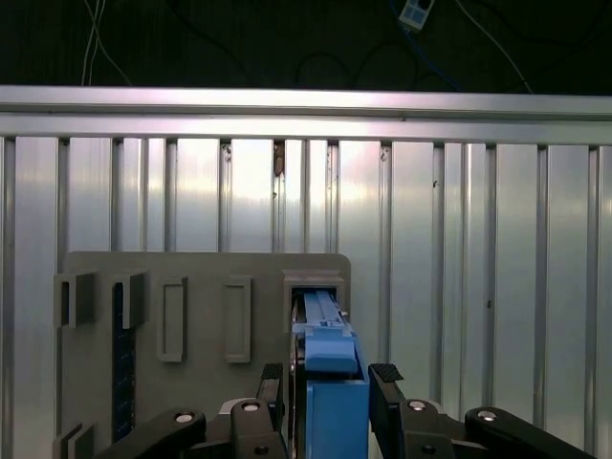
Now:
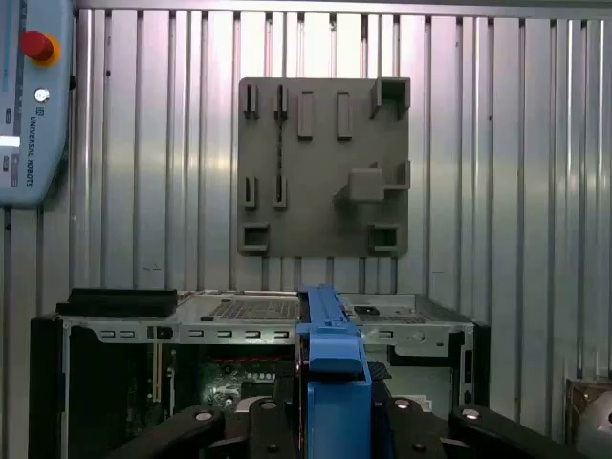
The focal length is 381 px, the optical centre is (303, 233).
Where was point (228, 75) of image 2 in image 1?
[49, 242]
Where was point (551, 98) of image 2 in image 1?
[590, 274]
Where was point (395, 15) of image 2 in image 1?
[331, 140]
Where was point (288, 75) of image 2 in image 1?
[149, 243]
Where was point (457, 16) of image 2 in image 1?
[435, 141]
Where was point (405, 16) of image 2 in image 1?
[349, 142]
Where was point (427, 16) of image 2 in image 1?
[386, 141]
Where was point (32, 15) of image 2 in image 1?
out of view
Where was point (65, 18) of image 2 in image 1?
out of view
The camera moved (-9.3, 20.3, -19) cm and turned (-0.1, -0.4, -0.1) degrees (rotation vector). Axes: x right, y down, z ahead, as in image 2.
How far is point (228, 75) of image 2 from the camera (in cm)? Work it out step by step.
Same point in image 1: (49, 242)
Lens distortion: small
Without the rotation = (49, 242) rotated by (0.1, 0.4, 0.1) degrees = (53, 241)
Disparity in x = 53 − 228 = -175 px
Pixels from centre = 53 − 303 = -250 px
Depth = (focal length × move right − pixels from centre × move ahead) / disparity = (381 × (-9.3) − (-250) × (-19)) / (-175) = (-3543.3 − 4750) / (-175) = -8293.3 / (-175) = 47.4 cm
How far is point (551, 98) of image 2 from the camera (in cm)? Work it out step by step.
Same point in image 1: (590, 274)
Lens distortion: small
Without the rotation = (590, 274) rotated by (0.1, 0.4, 0.1) degrees = (594, 274)
Disparity in y = 274 − 98 = 176 px
Pixels from centre = 274 − 233 = 41 px
Depth = (focal length × move down − pixels from centre × move ahead) / disparity = (381 × 20.3 − 41 × (-19)) / 176 = (7734.3 − (-779)) / 176 = 8513.3 / 176 = 48.4 cm
